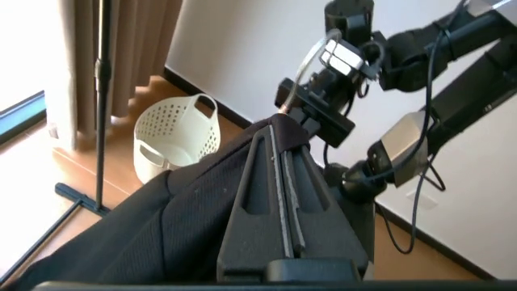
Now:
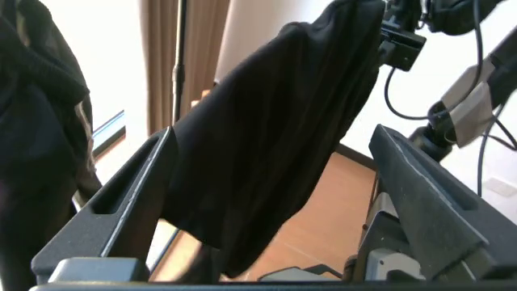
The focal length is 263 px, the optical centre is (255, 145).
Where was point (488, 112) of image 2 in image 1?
[424, 159]
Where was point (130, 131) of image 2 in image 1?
[53, 116]
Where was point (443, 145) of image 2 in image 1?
[380, 185]
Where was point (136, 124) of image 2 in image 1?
[60, 110]
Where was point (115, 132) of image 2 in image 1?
[35, 115]
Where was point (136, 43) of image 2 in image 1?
[58, 16]
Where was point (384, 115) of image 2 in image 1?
hidden
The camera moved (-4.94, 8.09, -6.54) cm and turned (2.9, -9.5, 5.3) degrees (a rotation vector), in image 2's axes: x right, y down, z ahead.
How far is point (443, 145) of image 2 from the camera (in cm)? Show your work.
In image 1: (380, 185)
Lens distortion: small
Corrected for the turn = (380, 185) rotated by (-2.9, 9.5, -5.3) degrees = (444, 188)
Parallax in y = 188 - 145 = 43 px
Pixels from centre = 188 - 145 = 43 px
Depth = (focal length * move down - pixels from centre * move ahead) / parallax = (263 * 8.09 - 43 * (-6.54)) / 43 = (2127.67 - (-281.22)) / 43 = 2408.89 / 43 = 56.0 cm
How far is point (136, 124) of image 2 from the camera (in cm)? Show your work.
In image 1: (60, 110)
Lens distortion: small
Corrected for the turn = (60, 110) rotated by (-2.9, 9.5, -5.3) degrees = (120, 141)
Parallax in y = 141 - 124 = 17 px
Pixels from centre = 141 - 145 = -4 px
Depth = (focal length * move down - pixels from centre * move ahead) / parallax = (263 * 8.09 - (-4) * (-6.54)) / 17 = (2127.67 - 26.16) / 17 = 2101.51 / 17 = 123.6 cm
